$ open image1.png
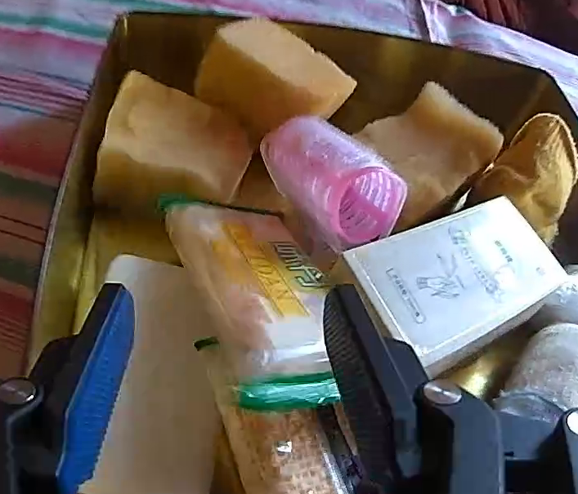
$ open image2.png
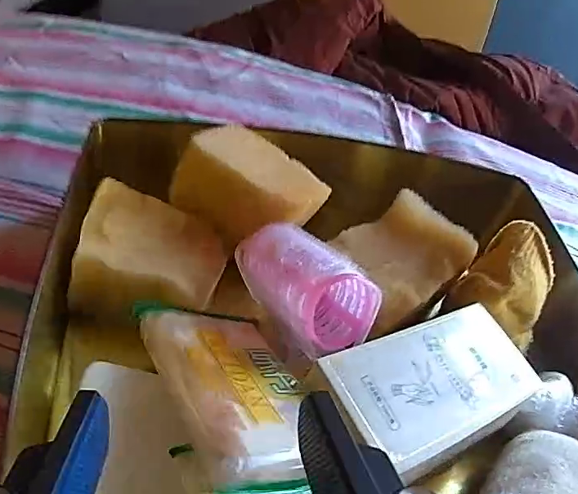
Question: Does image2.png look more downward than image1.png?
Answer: no

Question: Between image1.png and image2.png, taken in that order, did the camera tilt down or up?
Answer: up

